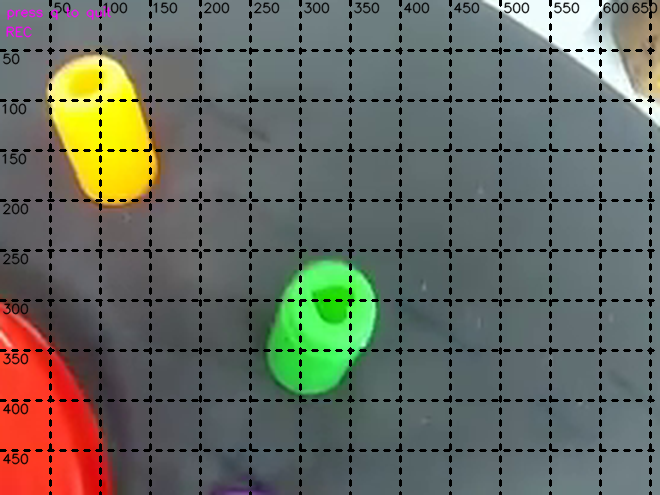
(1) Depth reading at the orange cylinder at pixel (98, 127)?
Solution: Approximately 0.151m.
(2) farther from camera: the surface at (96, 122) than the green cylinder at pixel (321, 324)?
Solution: Yes.
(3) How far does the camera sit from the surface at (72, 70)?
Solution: Approximately 0.148m.
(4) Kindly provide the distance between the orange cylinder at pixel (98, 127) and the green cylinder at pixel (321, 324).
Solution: Approximately 0.097m.
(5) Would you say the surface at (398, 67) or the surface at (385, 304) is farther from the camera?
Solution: The surface at (398, 67).
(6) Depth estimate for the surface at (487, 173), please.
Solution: Approximately 0.216m.
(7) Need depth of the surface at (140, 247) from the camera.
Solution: Approximately 0.178m.
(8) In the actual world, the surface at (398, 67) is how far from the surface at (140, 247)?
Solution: Approximately 0.148m.
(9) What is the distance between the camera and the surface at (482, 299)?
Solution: Approximately 0.189m.
